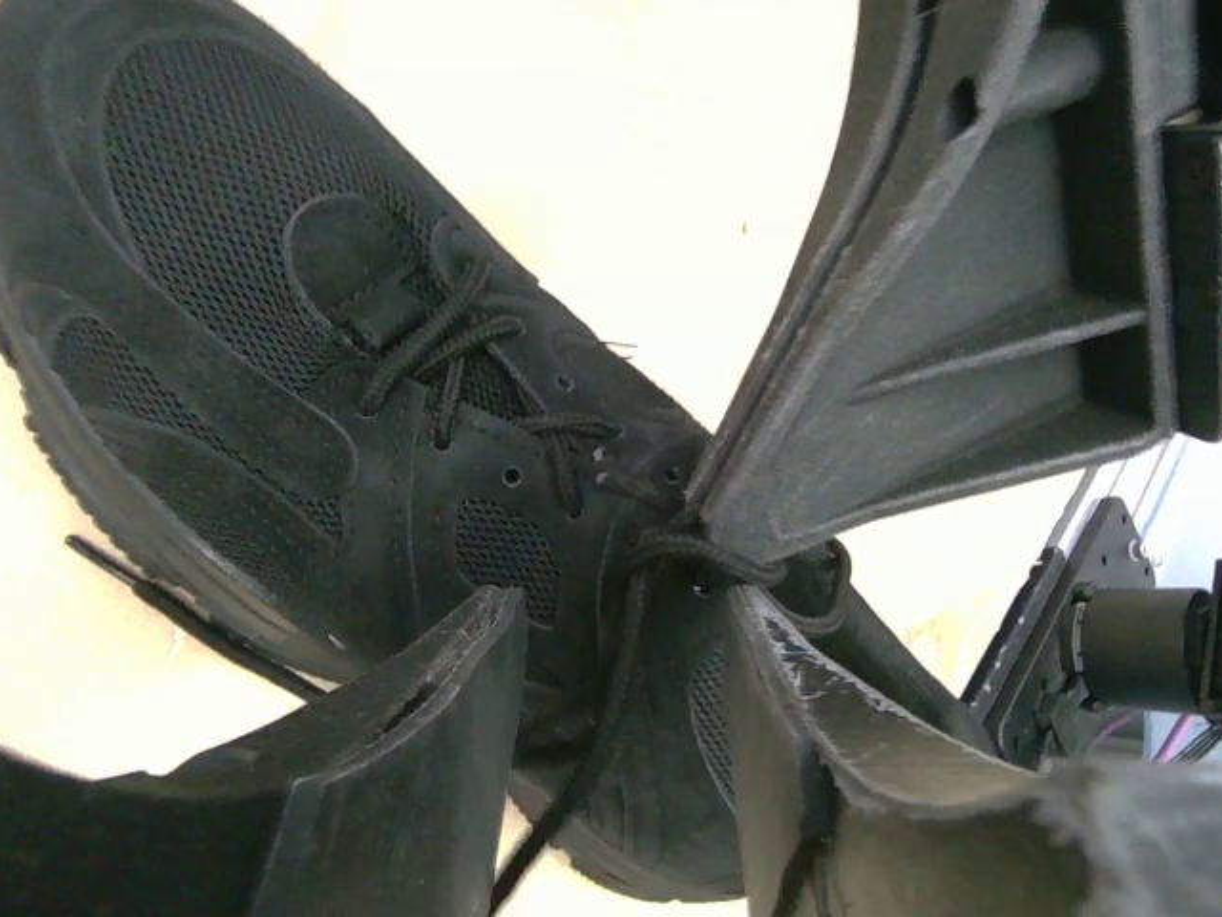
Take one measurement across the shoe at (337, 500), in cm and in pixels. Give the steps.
Physical size ≈ 10.2 cm
Endpoints: (219, 627), (537, 286)
Size in pixels = √((537 - 219)² + (627 - 286)²) = 466 px
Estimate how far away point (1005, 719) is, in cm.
39.3
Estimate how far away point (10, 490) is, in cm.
17.6
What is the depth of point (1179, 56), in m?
0.11
